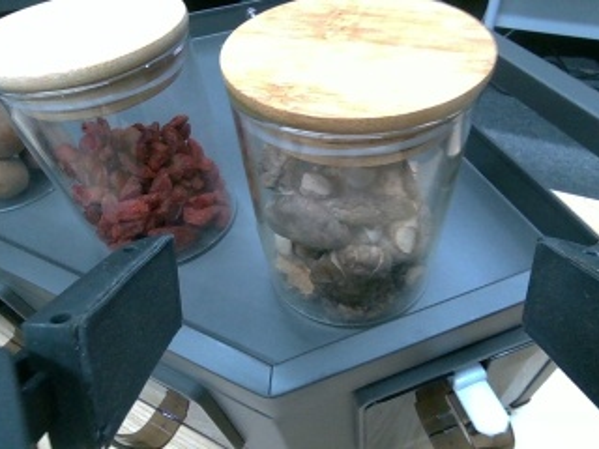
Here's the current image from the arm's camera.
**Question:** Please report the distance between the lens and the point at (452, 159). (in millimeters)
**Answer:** Roughly 101 mm from the viewpoint.

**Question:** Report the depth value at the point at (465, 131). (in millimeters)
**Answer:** Estimated at 99 mm.

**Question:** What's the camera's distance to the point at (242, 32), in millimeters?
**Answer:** That's 110 mm.

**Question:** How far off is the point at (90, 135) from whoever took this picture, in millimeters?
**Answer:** 124 mm.

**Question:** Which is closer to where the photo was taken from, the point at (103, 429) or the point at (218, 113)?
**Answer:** The point at (103, 429) is closest.

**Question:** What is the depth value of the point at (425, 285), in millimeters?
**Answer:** The depth is 150 mm.

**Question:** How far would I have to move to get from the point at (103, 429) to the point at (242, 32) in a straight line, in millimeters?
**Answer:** 96 mm

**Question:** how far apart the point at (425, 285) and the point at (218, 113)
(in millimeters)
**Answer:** approx 167 mm

